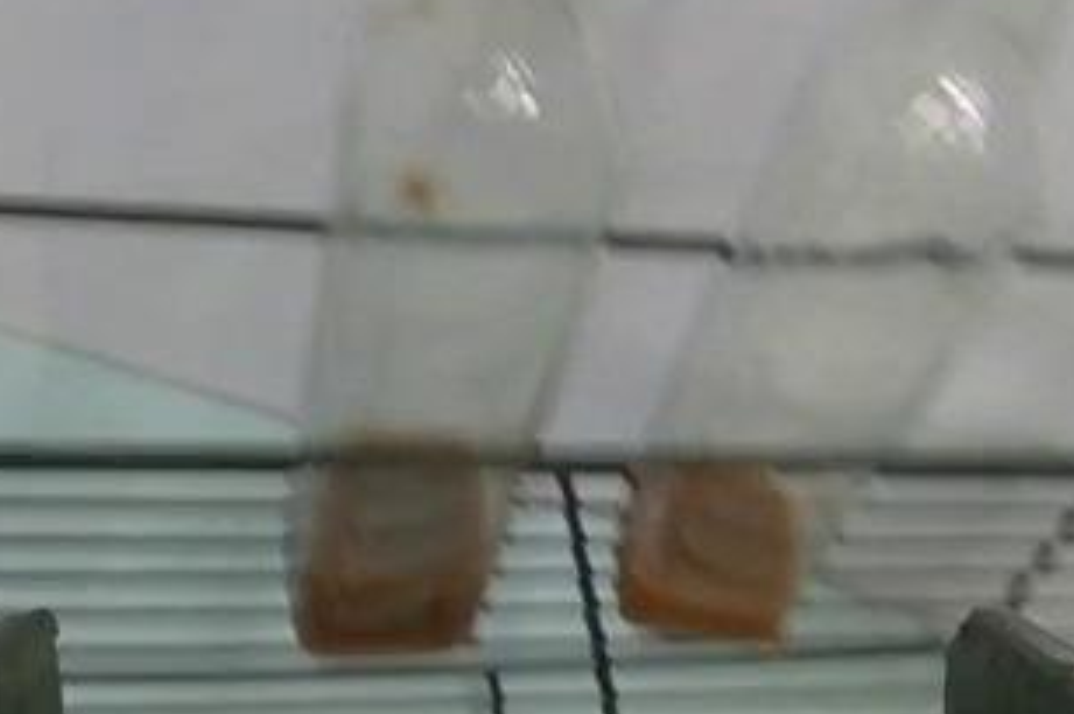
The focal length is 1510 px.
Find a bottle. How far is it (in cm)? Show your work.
Position in the image: (893, 201)
Opposite edges: (819, 60), (1039, 169)
Span in pixels = sqrt((1039 - 819)**2 + (169 - 60)**2) = 246 px
True span ~ 5.6 cm
Depth = focal length * true span / span in pixels = 1510 * 5.6 / 246 = 34.4 cm
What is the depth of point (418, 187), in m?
0.304
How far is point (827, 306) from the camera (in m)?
0.368
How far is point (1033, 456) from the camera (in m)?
0.582
